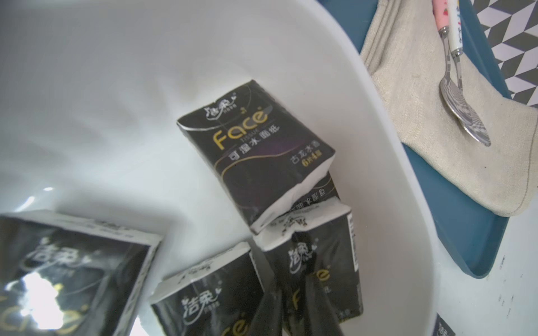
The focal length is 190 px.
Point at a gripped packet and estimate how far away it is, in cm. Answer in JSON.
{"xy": [307, 243], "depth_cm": 7.9}
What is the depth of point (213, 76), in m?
0.097
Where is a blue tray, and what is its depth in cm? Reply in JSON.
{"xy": [469, 226], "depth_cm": 20.5}
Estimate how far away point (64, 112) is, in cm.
8.3
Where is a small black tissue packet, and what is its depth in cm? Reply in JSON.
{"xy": [269, 160], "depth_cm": 7.7}
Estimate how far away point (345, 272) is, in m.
0.084
